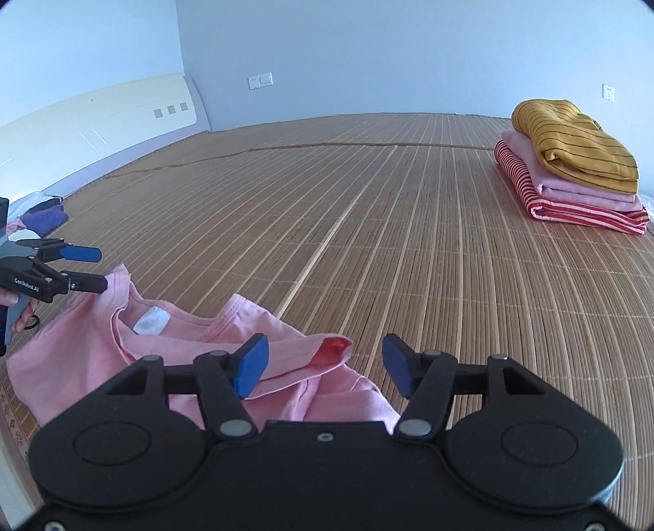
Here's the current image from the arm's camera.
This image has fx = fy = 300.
Going straight from the spot at [496, 281] to the shirt at [184, 343] covers 25 cm.
The camera is separated from the spot at [496, 281] by 23 cm.
From the lens, the shirt at [184, 343] is about 19 cm away.
